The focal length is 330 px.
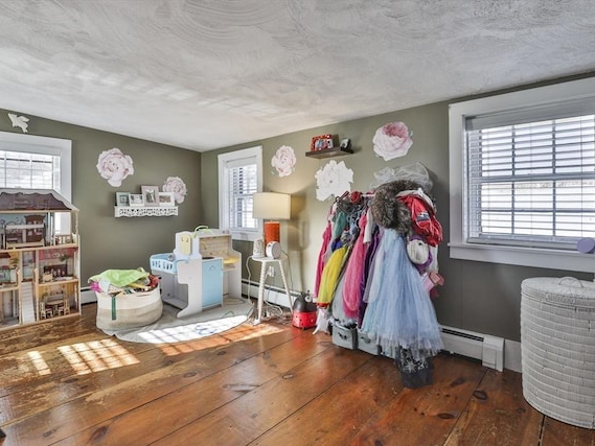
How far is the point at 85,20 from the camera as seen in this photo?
1618mm

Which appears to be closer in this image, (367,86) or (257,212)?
(367,86)

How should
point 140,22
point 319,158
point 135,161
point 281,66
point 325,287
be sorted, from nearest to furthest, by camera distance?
point 140,22 < point 281,66 < point 325,287 < point 319,158 < point 135,161

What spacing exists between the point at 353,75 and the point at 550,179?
59.6 inches

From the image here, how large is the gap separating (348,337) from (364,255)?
72 cm

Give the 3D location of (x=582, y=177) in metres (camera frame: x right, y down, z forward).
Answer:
(1.85, -0.30, 2.14)

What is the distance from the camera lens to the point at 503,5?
1438mm

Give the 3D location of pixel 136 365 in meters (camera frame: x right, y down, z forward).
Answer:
(-1.17, 1.03, 2.38)

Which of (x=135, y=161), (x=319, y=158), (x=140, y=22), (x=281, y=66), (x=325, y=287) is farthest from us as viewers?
(x=135, y=161)

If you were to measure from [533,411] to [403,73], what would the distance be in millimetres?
2175

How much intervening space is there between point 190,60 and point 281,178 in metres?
1.95

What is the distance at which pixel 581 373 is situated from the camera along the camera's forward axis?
1.75 m

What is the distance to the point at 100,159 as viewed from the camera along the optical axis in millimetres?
3897

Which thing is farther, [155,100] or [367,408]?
[155,100]

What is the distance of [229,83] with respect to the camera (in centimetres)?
236

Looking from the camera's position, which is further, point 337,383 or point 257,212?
point 257,212

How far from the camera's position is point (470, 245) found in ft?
8.25

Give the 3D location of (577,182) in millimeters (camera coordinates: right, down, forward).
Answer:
(1841, -268, 2168)

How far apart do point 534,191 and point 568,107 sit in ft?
1.88

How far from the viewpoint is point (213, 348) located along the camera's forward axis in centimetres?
268

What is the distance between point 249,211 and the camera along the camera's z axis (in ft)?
14.3

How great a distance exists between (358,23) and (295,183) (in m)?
2.20

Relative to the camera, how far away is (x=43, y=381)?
2.14m
